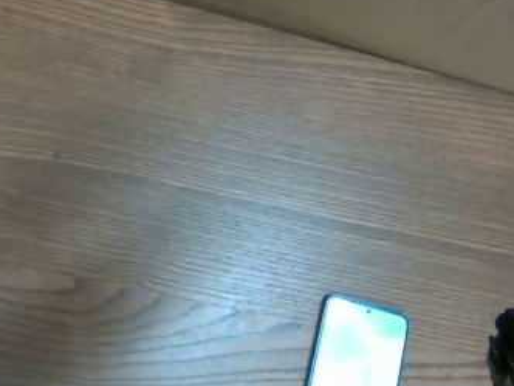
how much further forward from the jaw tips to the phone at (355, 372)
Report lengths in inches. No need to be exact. 9
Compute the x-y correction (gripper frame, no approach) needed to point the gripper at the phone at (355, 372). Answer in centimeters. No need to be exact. right by 11; down by 26
